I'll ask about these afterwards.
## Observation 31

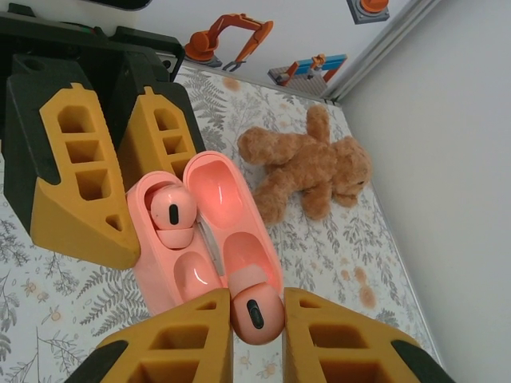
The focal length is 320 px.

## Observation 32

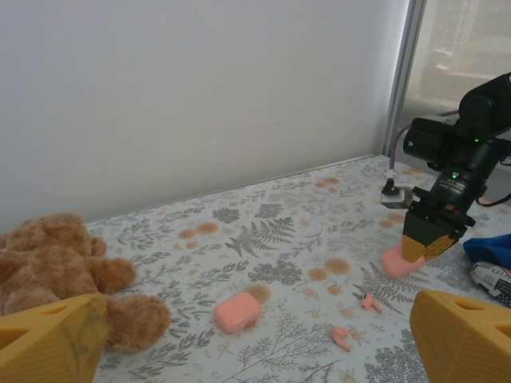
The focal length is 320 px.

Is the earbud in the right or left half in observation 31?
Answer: Left.
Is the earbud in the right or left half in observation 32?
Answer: Right.
